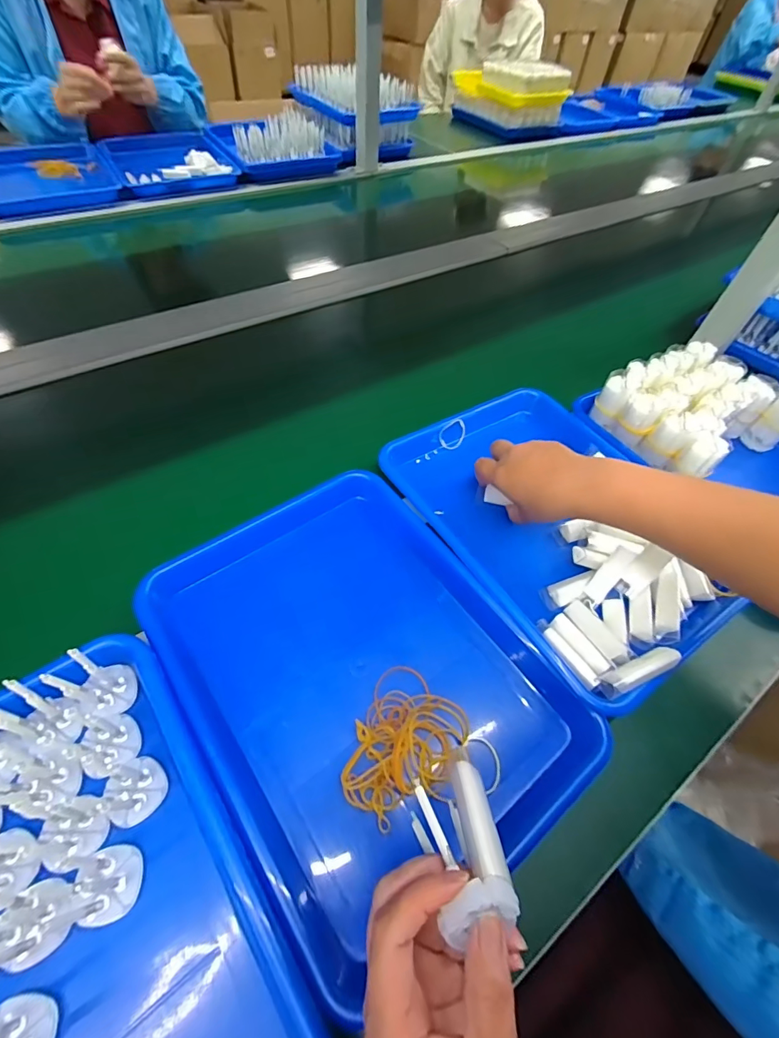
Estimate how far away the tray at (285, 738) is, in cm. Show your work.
Opposite edges: (138, 584), (359, 1018)
Actual size ≈ 40.1 cm
Apparent size = sqrt((359 - 138)^2 + (1018 - 584)^2) = 487 px
Focal length ≈ 430 px
Depth = focal length * actual size / apparent size = 430 * 40.1 / 487 = 35.4 cm
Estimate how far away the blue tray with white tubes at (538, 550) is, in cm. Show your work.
Opposite edges: (417, 431), (648, 695)
Actual size ≈ 35.9 cm
Apparent size = sqrt((648 - 417)^2 + (695 - 431)^2) = 351 px
Depth = focal length * actual size / apparent size = 430 * 35.9 / 351 = 44.0 cm
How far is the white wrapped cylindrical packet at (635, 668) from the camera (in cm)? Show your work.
Opposite edges: (601, 691), (678, 651)
Actual size ≈ 6.8 cm
Apparent size = sqrt((678 - 601)^2 + (691 - 651)^2) = 87 px
Depth = focal length * actual size / apparent size = 430 * 6.8 / 87 = 33.6 cm
